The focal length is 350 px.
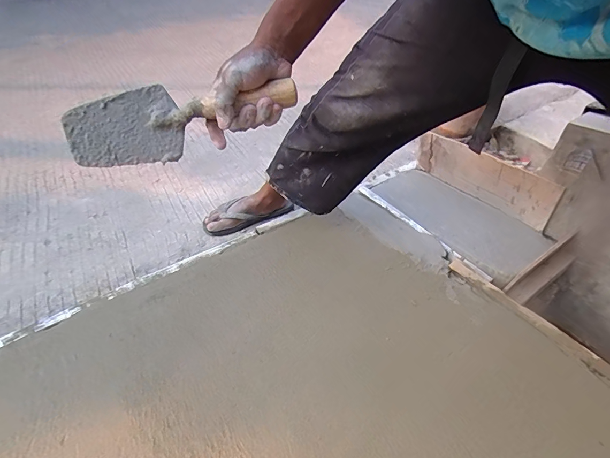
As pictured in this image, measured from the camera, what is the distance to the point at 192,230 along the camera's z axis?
949mm

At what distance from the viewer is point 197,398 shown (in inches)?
23.32

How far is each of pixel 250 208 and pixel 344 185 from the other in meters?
0.29

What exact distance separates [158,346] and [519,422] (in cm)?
64.8

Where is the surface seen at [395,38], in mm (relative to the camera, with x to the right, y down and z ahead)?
(140, -296, 538)

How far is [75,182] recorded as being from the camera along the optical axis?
1.09 meters

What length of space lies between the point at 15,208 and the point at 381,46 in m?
1.10

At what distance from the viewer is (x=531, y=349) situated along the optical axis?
0.64 metres

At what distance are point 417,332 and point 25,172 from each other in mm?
1298

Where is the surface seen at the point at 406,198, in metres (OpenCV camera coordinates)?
(0.301, -0.091, 1.026)

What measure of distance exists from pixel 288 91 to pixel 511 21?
0.24m

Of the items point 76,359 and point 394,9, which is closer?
point 394,9

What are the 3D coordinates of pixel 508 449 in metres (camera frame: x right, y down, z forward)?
(0.307, 0.333, 0.523)

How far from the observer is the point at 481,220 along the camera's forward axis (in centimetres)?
91.2

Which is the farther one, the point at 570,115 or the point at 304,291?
the point at 570,115

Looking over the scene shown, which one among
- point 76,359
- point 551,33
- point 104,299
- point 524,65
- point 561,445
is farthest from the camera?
point 104,299

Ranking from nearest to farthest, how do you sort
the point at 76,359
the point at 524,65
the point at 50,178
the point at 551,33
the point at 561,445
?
1. the point at 551,33
2. the point at 524,65
3. the point at 561,445
4. the point at 76,359
5. the point at 50,178

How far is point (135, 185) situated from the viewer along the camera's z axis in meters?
1.08

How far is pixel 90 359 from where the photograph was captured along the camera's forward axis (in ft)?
2.15

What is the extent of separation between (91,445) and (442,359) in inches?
23.71

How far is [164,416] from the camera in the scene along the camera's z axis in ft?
1.88

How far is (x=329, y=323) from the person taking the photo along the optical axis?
692mm
